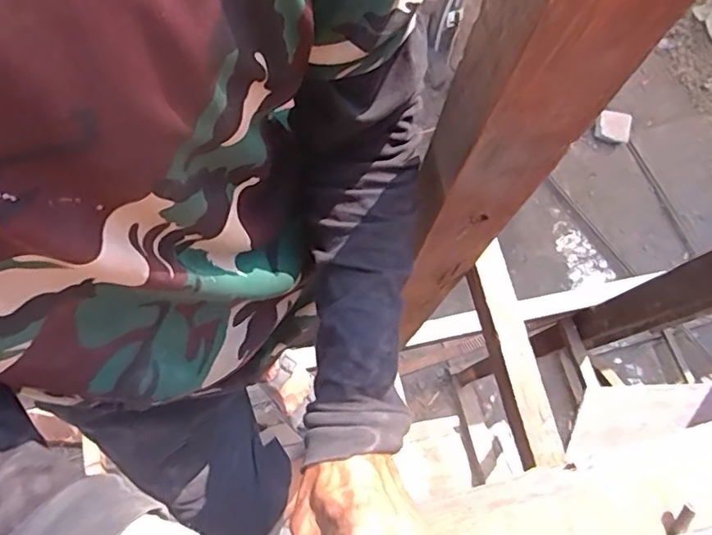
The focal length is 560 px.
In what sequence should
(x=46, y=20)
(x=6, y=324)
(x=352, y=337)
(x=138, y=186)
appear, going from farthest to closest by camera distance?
1. (x=352, y=337)
2. (x=6, y=324)
3. (x=138, y=186)
4. (x=46, y=20)

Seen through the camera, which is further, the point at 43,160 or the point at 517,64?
the point at 517,64

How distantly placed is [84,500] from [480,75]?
29.7 centimetres

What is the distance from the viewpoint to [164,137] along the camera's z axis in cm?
21.3

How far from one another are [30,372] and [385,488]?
205mm

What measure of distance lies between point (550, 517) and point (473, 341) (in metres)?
1.370

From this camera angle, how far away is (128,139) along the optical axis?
20.2 cm

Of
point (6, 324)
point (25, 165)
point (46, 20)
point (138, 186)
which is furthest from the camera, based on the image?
point (6, 324)

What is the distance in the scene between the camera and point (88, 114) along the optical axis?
0.603ft

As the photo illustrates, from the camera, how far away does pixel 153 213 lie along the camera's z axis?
0.845ft

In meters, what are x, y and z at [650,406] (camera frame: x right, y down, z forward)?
(0.732, 0.345, 1.389)

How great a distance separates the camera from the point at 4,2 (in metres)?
0.144

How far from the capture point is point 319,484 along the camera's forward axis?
32.8 centimetres

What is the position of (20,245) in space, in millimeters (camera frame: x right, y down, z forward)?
(-129, -8, 214)

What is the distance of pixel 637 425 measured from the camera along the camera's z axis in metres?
1.343

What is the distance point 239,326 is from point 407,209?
16.3cm

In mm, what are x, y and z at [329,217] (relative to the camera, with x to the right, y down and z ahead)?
(-18, -35, 386)

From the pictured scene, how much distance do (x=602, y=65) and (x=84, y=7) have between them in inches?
8.75

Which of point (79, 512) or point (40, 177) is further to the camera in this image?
point (79, 512)

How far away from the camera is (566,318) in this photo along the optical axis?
4.818ft

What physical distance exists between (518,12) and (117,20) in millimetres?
166

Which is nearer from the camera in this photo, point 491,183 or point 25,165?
point 25,165

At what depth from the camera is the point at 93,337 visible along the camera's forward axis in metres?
0.315
